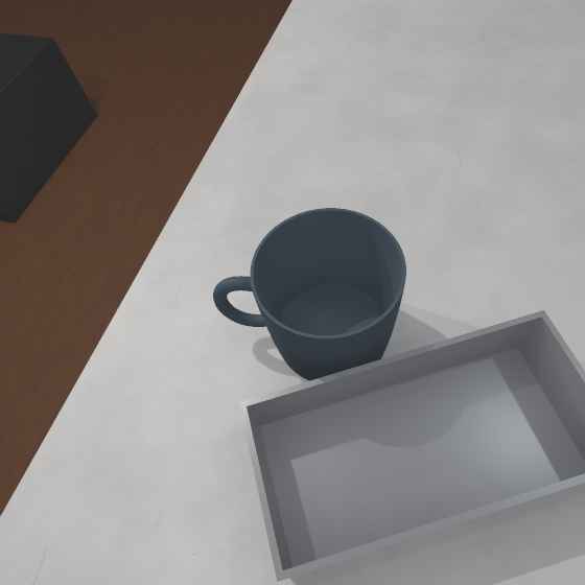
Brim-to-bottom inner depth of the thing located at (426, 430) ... 50 millimeters
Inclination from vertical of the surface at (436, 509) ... 90 degrees
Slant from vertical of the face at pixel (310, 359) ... 2 degrees
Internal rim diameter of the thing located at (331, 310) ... 94 millimeters
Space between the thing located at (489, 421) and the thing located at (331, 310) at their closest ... 5 millimeters
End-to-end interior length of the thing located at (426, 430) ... 201 millimeters
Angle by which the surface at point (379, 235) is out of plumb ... 1 degree
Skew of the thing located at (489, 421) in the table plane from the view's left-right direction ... 15 degrees
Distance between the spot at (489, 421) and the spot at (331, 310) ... 141 millimeters
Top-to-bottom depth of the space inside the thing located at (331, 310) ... 90 millimeters
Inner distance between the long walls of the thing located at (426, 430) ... 92 millimeters
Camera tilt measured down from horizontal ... 59 degrees
